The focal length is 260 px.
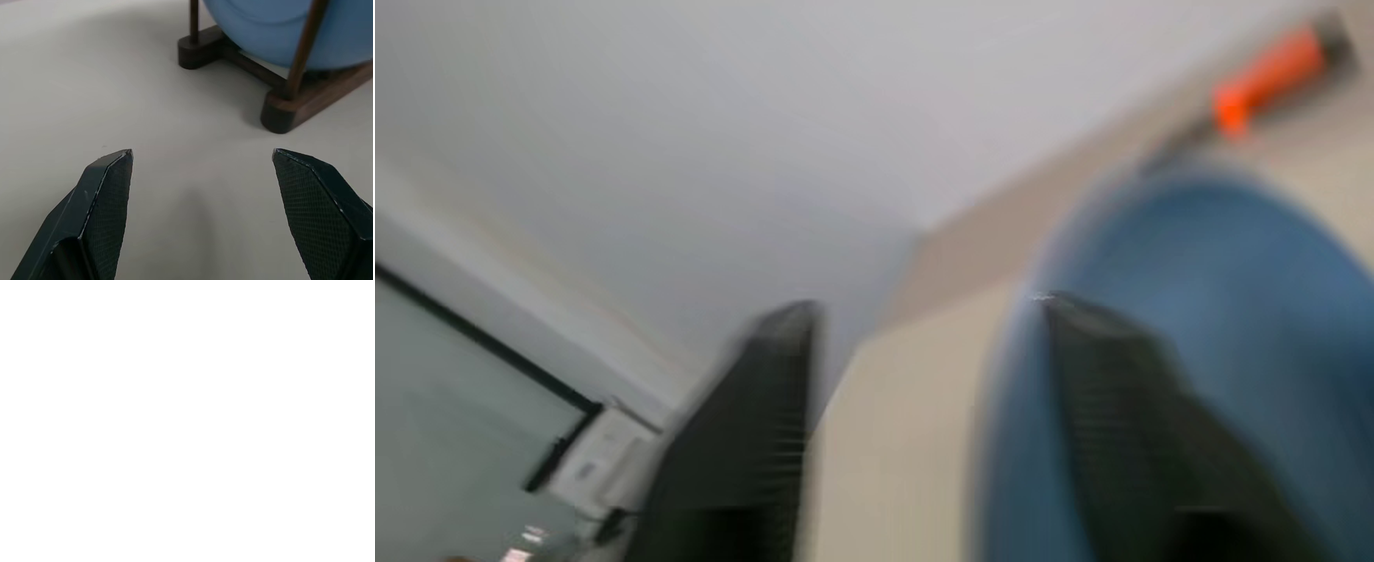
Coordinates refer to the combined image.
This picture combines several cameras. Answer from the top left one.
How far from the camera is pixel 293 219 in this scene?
88mm

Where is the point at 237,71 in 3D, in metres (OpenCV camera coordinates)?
(0.044, -0.059, 0.225)

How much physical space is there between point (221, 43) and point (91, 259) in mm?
205

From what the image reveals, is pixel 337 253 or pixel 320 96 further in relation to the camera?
pixel 320 96

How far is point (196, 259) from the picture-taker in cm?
11.0

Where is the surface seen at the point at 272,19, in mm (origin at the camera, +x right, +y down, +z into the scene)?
(51, -71, 153)

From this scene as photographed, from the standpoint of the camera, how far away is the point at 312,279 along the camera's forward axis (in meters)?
0.076

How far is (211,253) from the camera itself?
0.112 metres

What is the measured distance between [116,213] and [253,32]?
0.478ft

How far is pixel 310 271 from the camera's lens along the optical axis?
7.8 cm

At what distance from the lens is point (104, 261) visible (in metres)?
0.068

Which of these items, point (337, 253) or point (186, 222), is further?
point (186, 222)

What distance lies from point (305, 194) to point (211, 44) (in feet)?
0.558

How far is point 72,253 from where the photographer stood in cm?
5.8

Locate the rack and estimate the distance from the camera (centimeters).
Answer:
(278, 108), 16.3 centimeters

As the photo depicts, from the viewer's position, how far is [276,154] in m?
0.103

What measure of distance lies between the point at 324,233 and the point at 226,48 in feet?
0.605
